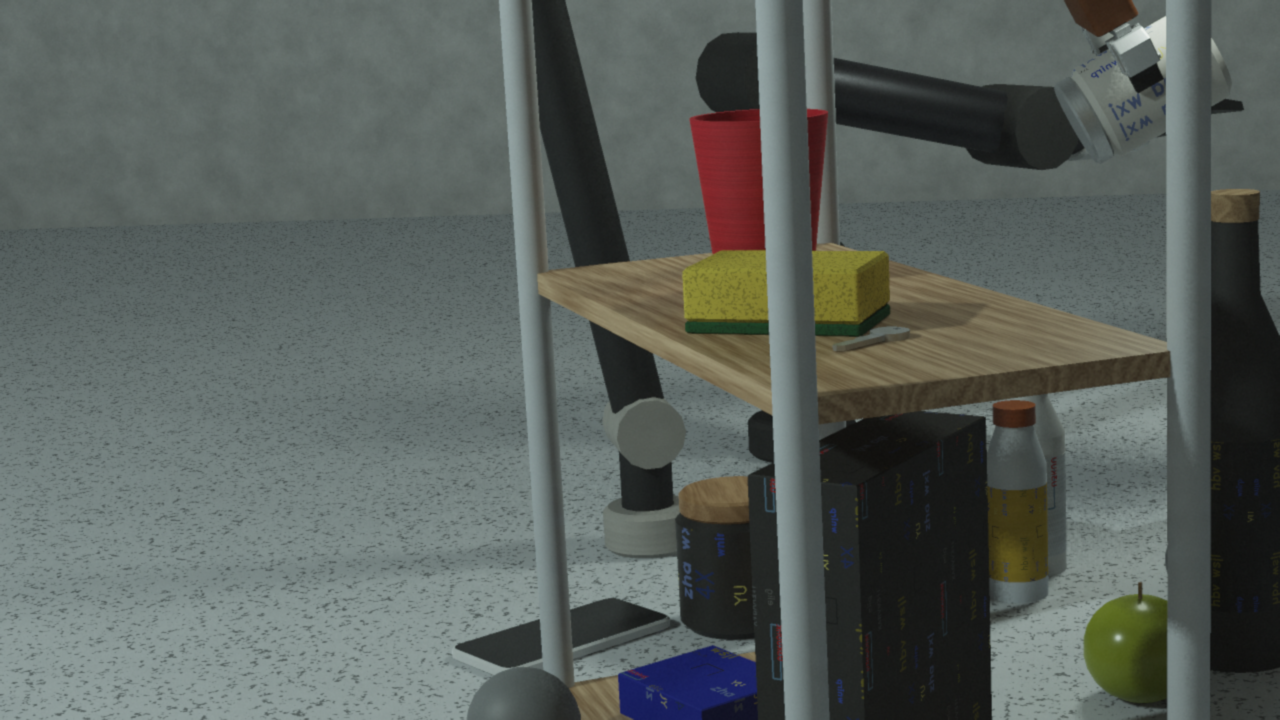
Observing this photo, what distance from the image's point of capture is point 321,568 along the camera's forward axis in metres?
1.64

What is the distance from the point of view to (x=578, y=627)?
143.6cm

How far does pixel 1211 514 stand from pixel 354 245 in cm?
231.5

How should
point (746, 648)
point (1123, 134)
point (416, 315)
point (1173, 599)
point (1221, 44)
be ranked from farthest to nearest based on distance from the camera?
point (1221, 44) > point (416, 315) > point (1123, 134) > point (746, 648) > point (1173, 599)

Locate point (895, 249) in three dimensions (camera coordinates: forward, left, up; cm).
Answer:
(307.9, -38.1, 16.5)

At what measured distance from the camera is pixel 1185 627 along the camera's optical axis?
3.140ft

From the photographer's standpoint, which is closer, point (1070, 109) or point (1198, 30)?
point (1198, 30)

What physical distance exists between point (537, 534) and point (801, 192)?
48.8cm

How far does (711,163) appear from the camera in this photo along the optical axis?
1.14 metres

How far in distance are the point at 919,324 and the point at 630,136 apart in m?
2.66

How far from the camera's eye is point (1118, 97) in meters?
1.62

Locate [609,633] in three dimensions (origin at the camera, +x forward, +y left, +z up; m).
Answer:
(1.420, 0.021, -0.188)

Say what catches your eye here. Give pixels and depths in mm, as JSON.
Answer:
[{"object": "phone", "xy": [587, 629], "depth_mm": 1431}, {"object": "bottle", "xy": [1017, 506], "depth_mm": 1448}]

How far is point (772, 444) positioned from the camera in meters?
1.88

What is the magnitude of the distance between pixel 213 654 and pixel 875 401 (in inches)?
27.90

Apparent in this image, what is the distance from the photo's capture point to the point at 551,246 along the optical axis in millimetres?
3300

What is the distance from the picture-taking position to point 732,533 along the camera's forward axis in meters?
1.40
